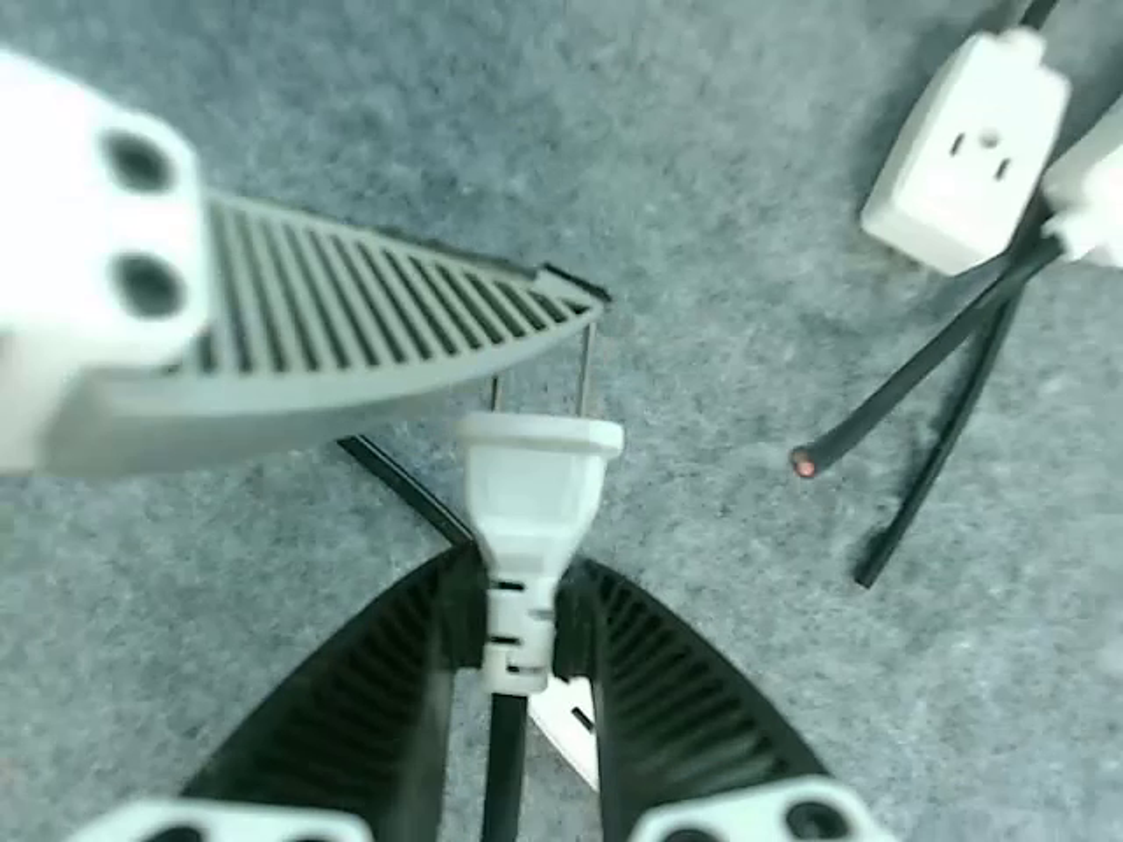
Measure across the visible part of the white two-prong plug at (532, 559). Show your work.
Real size ≈ 4.2 cm
Edges: (524, 696), (542, 414)
Apparent size = √((542 - 524)² + (696 - 414)²) = 283 px
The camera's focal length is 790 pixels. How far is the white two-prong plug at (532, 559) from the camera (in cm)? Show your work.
Depth = focal length × real size / apparent size = 790 × 4.2 / 283 = 11.7 cm
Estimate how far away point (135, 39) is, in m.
0.192
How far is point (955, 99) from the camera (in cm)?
18.7
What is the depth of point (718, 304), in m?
0.197
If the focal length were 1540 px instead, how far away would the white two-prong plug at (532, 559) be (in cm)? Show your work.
Depth = focal length × real size / apparent size = 1540 × 4.2 / 283 = 22.9 cm
